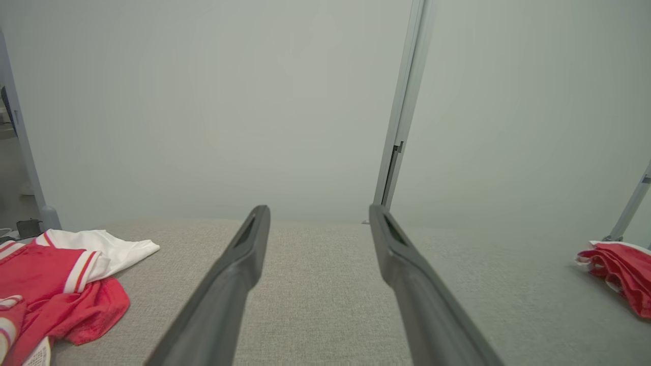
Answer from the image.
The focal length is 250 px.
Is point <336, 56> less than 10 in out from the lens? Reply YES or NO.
NO
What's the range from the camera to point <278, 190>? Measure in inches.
29.8 in
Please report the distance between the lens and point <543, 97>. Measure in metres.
0.743 m
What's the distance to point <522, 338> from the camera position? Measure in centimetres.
26.9 cm
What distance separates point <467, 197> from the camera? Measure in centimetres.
85.4 cm
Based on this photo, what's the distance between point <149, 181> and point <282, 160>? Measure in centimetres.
37.9 cm
